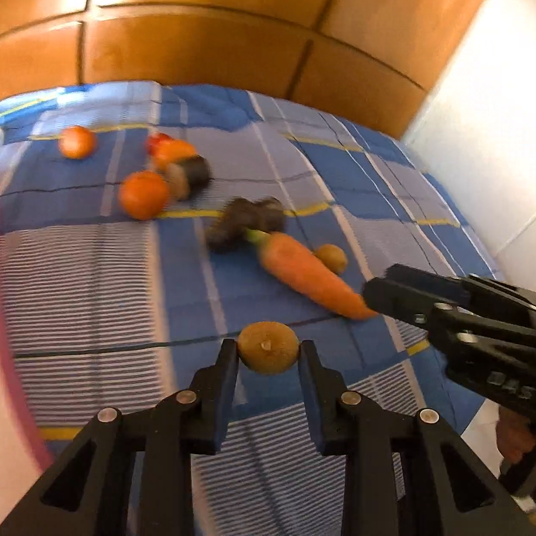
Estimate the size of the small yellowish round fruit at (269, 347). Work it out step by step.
True size ~ 2.8 cm
Endpoints: (237, 347), (298, 347)
Apparent size = 298 - 237 = 61 px
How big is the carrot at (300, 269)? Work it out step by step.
True size ~ 11.1 cm
Endpoints: (246, 232), (371, 317)
Apparent size = sqrt((371 - 246)**2 + (317 - 232)**2) = 151 px
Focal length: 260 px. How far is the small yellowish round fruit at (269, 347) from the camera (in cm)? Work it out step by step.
Depth = focal length * true size / apparent size = 260 * 2.8 / 61 = 11.9 cm
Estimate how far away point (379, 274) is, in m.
0.218
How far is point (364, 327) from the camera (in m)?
0.187
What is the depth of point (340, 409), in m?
0.073
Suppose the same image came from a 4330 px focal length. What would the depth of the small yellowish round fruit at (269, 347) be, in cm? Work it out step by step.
Depth = focal length * true size / apparent size = 4330 * 2.8 / 61 = 198.8 cm
